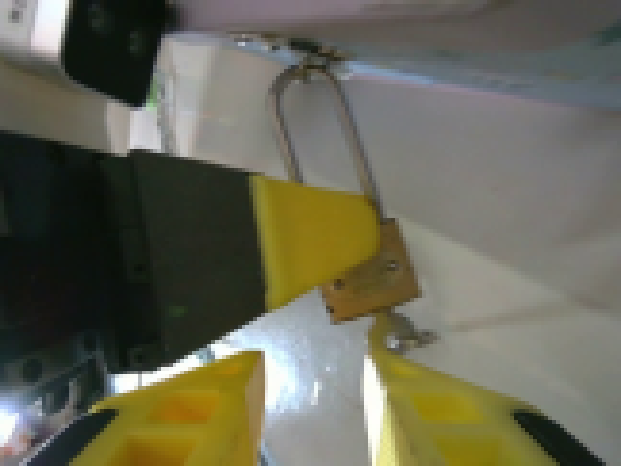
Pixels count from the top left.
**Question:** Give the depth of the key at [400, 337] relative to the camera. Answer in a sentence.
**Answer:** Its depth is about 13.0 centimeters.

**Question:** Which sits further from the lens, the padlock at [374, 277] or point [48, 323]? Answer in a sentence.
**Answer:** My answer is the padlock at [374, 277].

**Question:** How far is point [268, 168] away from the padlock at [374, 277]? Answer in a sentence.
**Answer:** I'd say 13.1 centimeters.

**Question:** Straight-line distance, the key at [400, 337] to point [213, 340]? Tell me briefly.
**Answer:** Approximately 6.7 centimeters.

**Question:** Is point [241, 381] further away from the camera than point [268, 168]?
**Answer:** No.

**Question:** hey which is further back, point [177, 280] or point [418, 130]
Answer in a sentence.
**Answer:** Point [418, 130] is further away.

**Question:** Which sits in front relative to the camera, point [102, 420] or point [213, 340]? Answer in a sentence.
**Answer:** Point [102, 420] is the nearer one.

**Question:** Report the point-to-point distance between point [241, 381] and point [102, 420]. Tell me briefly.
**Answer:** approx 2.4 centimeters

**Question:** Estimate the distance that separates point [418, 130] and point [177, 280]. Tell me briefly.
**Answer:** Straight line: 9.7 centimeters.

